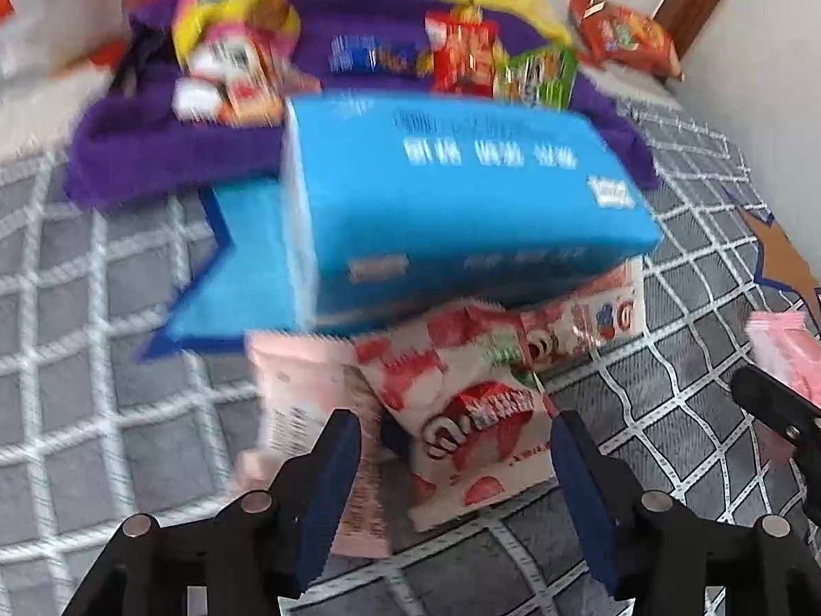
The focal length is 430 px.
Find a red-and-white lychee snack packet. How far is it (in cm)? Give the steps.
Position in the image: (453, 372)
Edge pixels: (428, 313), (495, 502)
Apparent size = sqrt((495 - 428)**2 + (502 - 313)**2) = 201 px
Physical size ~ 7.3 cm
Distance from the camera = focal length * physical size / apparent size = 430 * 7.3 / 201 = 15.6 cm
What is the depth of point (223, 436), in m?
0.129
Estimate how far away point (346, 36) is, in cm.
27.6
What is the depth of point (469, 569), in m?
0.130
